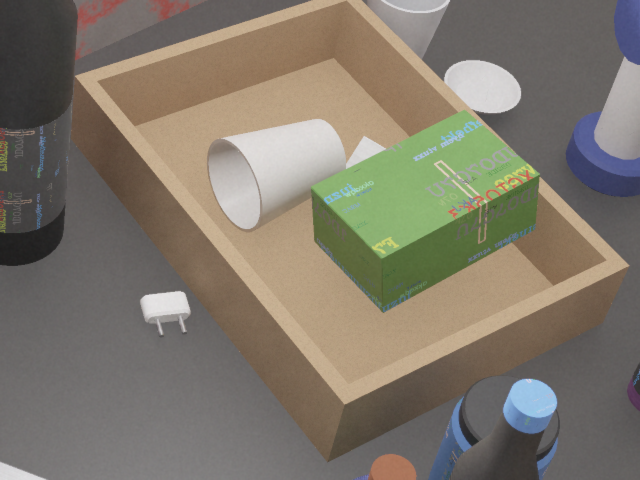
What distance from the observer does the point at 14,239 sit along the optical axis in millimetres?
1243

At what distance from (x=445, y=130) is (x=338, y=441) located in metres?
0.29

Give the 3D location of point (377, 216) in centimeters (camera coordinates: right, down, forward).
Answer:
(4.6, -1.9, 122.1)

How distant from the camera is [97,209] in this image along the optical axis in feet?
4.35

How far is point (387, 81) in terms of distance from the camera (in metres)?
1.45

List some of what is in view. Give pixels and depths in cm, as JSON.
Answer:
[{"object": "box", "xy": [424, 209], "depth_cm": 122.5}, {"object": "bowl", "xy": [483, 86], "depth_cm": 151.9}]

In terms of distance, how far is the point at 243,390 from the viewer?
1218mm

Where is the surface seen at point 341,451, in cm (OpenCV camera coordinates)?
(1.7, 16.4, 118.6)

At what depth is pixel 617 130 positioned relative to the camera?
1412 mm

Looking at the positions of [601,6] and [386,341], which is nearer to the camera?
[386,341]

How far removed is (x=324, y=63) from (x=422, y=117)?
13.5 cm

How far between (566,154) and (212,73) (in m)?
0.35

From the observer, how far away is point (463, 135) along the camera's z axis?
1283 millimetres

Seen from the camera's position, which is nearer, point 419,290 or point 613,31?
point 419,290

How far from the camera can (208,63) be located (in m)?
1.40

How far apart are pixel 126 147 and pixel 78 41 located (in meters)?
0.58

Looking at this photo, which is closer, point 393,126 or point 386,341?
point 386,341

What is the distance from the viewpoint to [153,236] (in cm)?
130.4
